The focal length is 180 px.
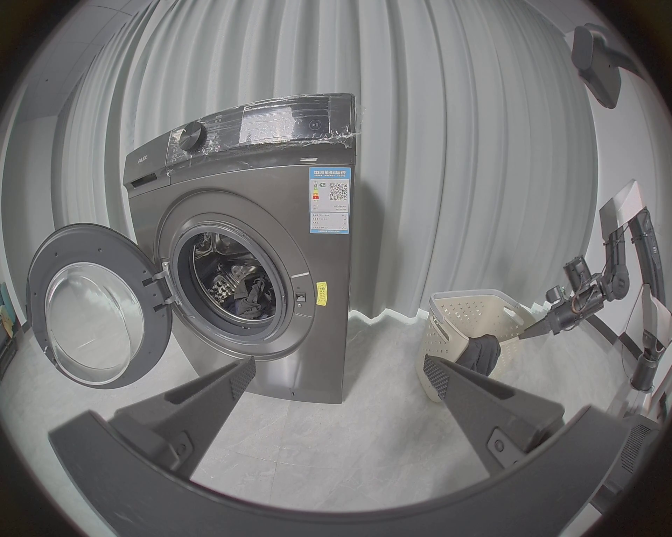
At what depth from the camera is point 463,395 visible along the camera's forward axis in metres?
0.058

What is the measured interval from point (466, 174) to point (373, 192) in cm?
46.4

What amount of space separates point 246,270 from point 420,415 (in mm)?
869

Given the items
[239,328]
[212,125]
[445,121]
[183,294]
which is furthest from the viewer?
[445,121]

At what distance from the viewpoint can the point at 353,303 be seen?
3.375ft

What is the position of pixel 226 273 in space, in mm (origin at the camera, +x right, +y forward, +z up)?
(-471, 707, -25)

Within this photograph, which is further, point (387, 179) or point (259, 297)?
point (387, 179)

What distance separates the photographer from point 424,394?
571 millimetres

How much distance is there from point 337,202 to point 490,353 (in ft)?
1.765

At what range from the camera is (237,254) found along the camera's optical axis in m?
0.670

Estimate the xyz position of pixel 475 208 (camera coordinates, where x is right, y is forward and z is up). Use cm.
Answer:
(74.0, 79.2, 31.3)

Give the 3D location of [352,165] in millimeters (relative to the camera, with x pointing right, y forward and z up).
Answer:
(26, 264, 163)

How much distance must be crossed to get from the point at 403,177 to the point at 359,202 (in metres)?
0.246

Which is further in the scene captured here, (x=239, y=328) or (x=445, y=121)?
(x=445, y=121)

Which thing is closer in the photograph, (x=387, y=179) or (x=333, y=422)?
(x=333, y=422)

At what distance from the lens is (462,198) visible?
28.88 inches

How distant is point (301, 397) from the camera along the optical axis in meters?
0.536

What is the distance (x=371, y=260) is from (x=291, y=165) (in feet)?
2.210

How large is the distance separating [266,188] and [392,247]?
2.406 feet

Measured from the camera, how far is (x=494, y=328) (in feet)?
1.979

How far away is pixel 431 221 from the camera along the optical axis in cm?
77.3

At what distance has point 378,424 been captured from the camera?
48.4 cm

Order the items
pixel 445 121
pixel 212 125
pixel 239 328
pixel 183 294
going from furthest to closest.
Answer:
pixel 445 121 → pixel 239 328 → pixel 183 294 → pixel 212 125
